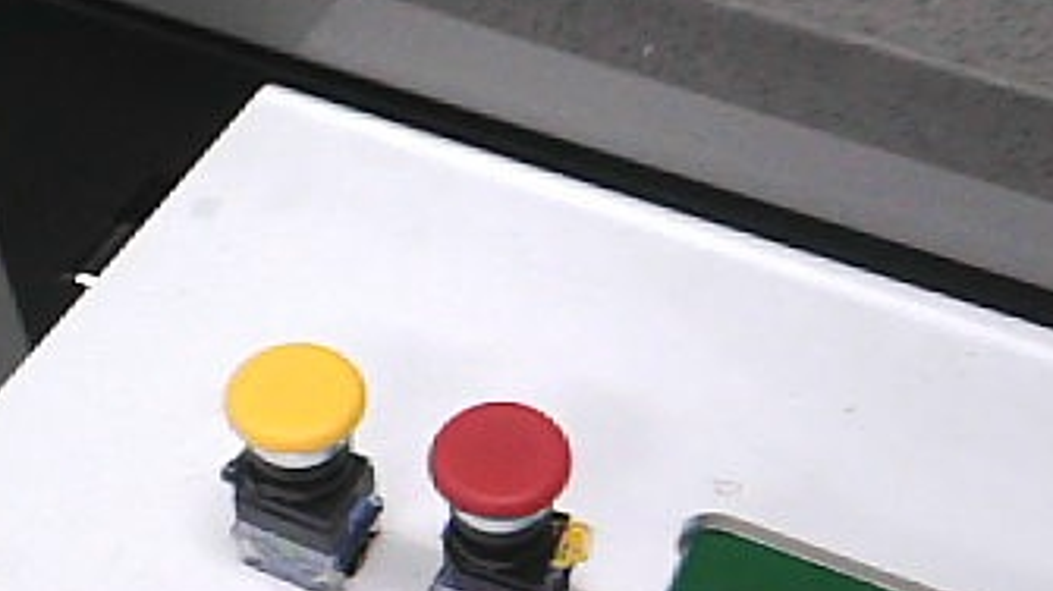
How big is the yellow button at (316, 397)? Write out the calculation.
True size ~ 3.7 cm
Edges: (227, 397), (366, 397)
Size in pixels = 366 - 227 = 139 px
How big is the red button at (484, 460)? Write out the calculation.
True size ~ 3.6 cm
Edges: (432, 460), (570, 460)
Size in pixels = 570 - 432 = 138 px
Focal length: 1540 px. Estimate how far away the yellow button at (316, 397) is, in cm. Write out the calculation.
Distance = focal length * true size / size in pixels = 1540 * 3.7 / 139 = 41.0 cm
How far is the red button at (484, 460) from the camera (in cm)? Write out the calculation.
Distance = focal length * true size / size in pixels = 1540 * 3.6 / 138 = 40.2 cm
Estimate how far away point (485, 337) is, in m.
0.53
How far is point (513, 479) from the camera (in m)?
0.40
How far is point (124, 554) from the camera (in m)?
0.47
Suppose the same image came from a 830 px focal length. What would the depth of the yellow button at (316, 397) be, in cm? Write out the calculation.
Distance = focal length * true size / size in pixels = 830 * 3.7 / 139 = 22.1 cm
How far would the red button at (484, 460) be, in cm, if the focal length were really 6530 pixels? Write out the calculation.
Distance = focal length * true size / size in pixels = 6530 * 3.6 / 138 = 170.3 cm
